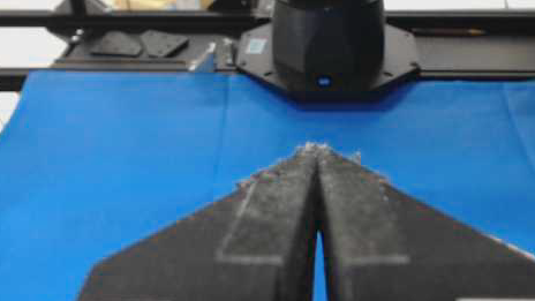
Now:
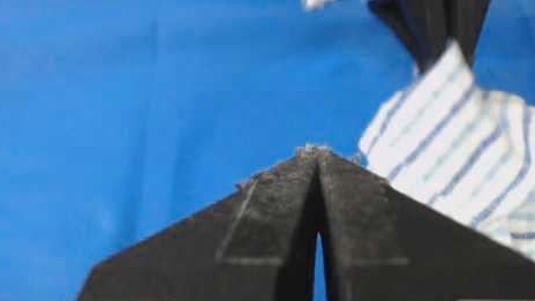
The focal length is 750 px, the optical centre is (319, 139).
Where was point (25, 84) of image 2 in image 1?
[94, 245]
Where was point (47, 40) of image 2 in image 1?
[115, 206]
